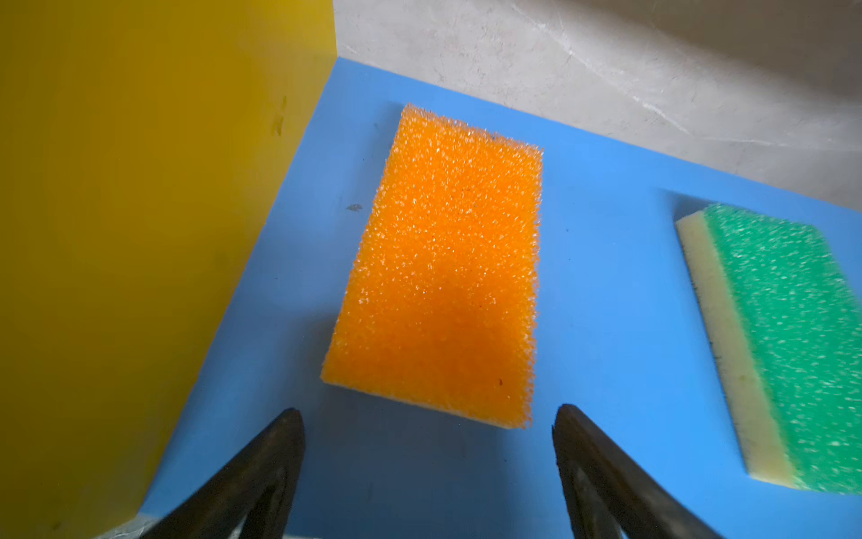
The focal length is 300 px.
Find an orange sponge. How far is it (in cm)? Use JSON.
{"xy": [442, 266], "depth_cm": 11.2}
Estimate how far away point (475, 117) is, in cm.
17.5
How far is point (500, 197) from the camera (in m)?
0.130
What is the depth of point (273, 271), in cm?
11.8
